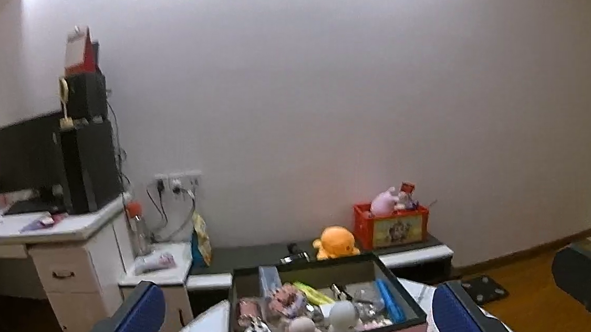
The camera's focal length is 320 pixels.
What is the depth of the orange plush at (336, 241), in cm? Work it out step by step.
Real span ≈ 19.1 cm
Opposite edges: (312, 245), (354, 239)
Span in the image = sqrt((354 - 312)^2 + (245 - 239)^2) = 42 px
Depth = focal length * real span / span in the image = 320 * 19.1 / 42 = 145.5 cm
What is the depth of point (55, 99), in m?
1.30
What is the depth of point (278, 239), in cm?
161.4
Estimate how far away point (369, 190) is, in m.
1.62
